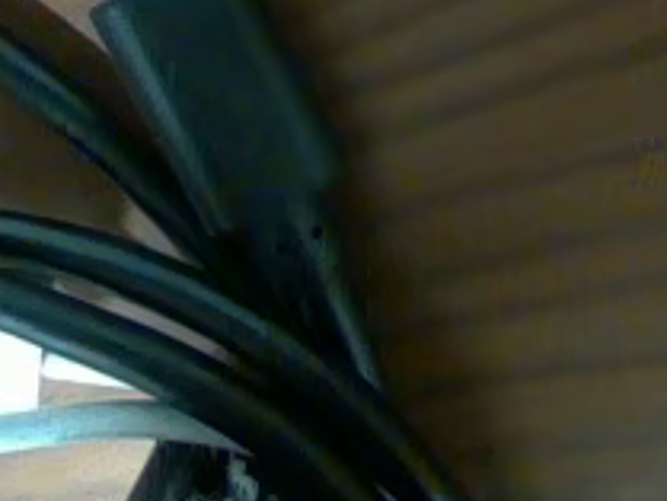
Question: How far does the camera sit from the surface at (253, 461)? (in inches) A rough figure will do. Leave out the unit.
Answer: 3

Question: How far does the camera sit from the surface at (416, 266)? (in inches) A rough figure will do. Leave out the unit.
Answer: 3

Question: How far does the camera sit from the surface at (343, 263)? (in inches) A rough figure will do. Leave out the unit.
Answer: 3

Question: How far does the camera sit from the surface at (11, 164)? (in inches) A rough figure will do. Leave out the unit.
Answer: 4

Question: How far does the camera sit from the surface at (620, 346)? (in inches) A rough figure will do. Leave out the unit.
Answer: 3

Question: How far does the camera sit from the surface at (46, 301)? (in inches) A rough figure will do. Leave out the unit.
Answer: 3

